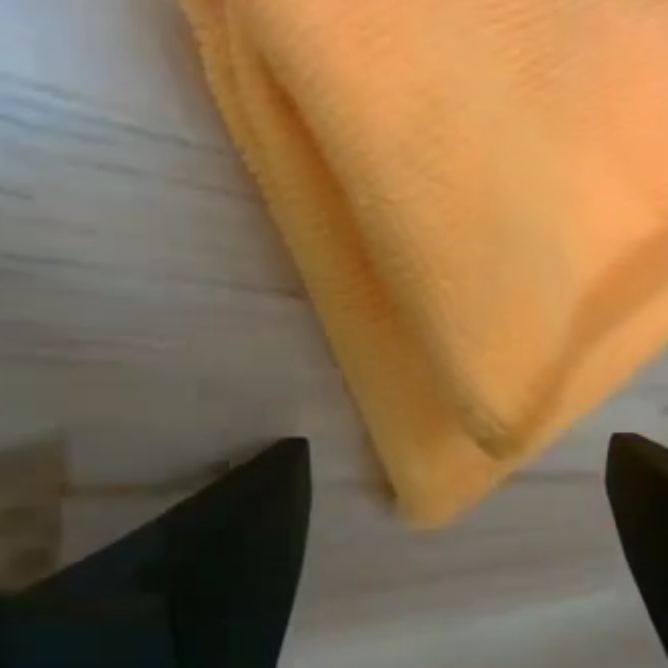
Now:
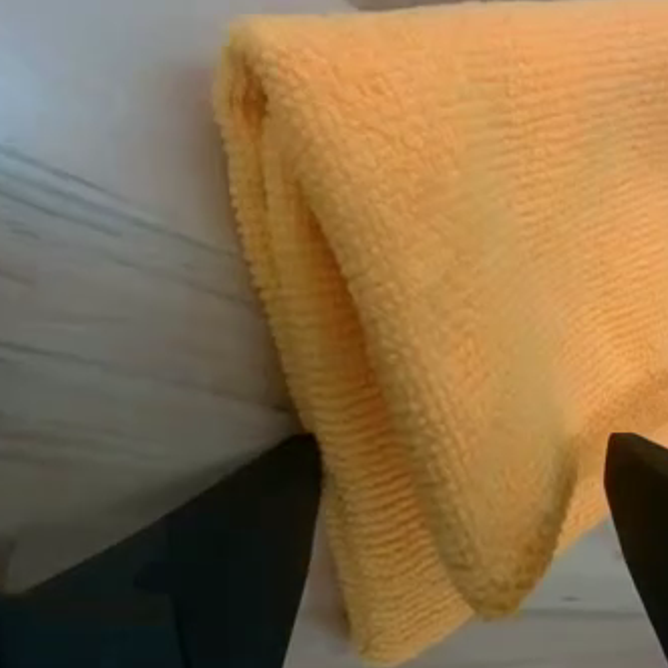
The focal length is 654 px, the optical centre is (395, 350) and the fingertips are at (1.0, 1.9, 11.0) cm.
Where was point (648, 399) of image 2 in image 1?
out of view
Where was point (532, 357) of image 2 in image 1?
[530, 208]
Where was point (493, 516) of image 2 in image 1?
[501, 373]
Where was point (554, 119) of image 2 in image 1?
out of view
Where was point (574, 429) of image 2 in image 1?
[587, 281]
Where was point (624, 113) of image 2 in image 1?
out of view
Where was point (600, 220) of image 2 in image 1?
[595, 61]
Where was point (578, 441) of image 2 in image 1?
[591, 293]
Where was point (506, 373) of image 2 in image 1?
[505, 227]
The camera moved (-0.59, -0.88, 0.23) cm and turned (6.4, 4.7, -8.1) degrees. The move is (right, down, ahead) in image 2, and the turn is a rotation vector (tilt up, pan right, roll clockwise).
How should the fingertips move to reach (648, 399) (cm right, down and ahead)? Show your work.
Match in image 1: out of view, so can't triangulate
Depth ≈ 14.0 cm
Right of the camera = (x - centre x) * depth / focal length = (648 - 395) * 14.0 / 654 = 5.4 cm
Down from the camera = (y - centre y) * depth / focal length = (399 - 350) * 14.0 / 654 = 1.0 cm
From the fingertips = (right, down, depth) - fingertips = (5.4, 1.0, 14.0) - (1.0, 1.9, 11.0) = (4.4, -0.9, 3.0) cm
Between the fingers? no
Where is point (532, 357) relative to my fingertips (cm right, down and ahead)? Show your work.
Match in image 1: (530, 208)
Lens distortion: small
Without the rotation = (530, 208) rotated by (-6.4, -4.7, 8.1) degrees = (486, 300)
Disparity in y = 300 - 357 = -57 px
Pixels from centre = 300 - 350 = -50 px
Depth = (focal length * move down - pixels from centre * move ahead) / disparity = (654 * (-0.88) - (-50) * 0.23) / (-57) = (-575.52 - (-11.5)) / (-57) = -564.02 / (-57) = 9.9 cm
Right of the camera = (x - centre x) * depth / focal length = (532 - 395) * 9.9 / 654 = 2.1 cm
Down from the camera = (y - centre y) * depth / focal length = (357 - 350) * 9.9 / 654 = 0.1 cm
From the fingertips = (right, down, depth) - fingertips = (2.1, 0.1, 9.9) - (1.0, 1.9, 11.0) = (1.1, -1.8, -1.1) cm
Between the fingers? no
